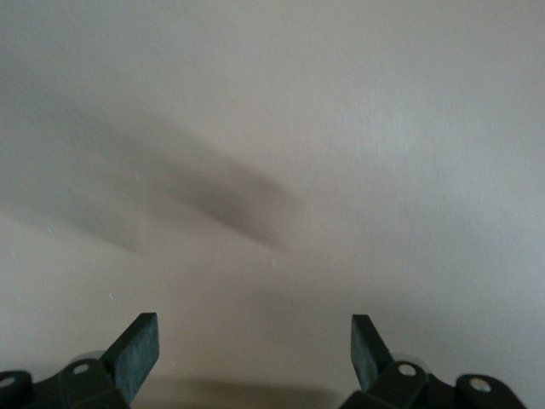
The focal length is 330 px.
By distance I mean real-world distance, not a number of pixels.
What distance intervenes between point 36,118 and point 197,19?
0.10 meters

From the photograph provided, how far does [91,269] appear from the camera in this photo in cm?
21.7

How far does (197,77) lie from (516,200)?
0.22m

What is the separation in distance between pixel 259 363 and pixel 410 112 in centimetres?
20.8

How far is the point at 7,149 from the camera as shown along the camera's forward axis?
0.613 ft

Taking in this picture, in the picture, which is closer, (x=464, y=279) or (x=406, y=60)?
(x=406, y=60)

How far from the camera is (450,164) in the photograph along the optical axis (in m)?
0.20

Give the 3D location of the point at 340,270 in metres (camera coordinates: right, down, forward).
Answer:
(0.045, 0.043, 0.228)

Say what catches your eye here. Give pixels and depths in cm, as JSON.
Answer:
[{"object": "desk", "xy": [341, 128], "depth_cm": 19.3}]

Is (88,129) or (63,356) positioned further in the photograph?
(63,356)

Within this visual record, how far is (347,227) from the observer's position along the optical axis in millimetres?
216

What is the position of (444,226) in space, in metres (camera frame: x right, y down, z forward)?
(0.114, 0.012, 0.220)

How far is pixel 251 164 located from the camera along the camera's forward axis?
19.8 cm

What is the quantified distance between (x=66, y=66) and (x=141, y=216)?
0.297 feet

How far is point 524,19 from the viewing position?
0.580 feet

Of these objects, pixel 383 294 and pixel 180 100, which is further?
pixel 383 294

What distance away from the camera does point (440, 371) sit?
27.0cm

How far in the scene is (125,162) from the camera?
19.3cm
